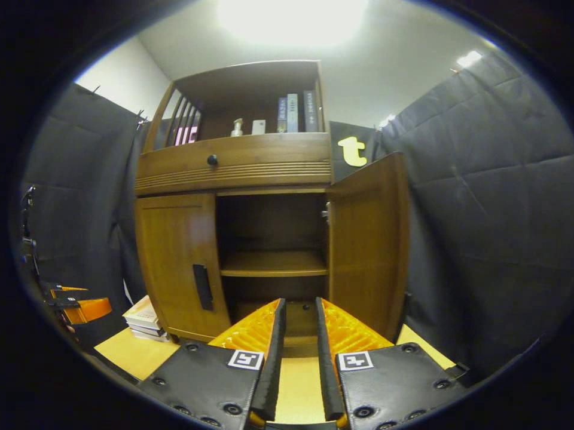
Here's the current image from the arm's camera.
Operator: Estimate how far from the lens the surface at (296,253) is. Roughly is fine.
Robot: Roughly 66 cm from the viewpoint.
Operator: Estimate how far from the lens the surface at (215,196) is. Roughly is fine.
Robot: Roughly 42 cm from the viewpoint.
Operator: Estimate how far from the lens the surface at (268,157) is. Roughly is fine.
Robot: Roughly 42 cm from the viewpoint.
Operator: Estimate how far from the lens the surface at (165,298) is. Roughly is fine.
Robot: Roughly 41 cm from the viewpoint.
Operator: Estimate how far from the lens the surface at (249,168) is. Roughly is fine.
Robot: Roughly 42 cm from the viewpoint.
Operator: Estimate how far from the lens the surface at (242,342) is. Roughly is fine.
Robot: Roughly 8 cm from the viewpoint.
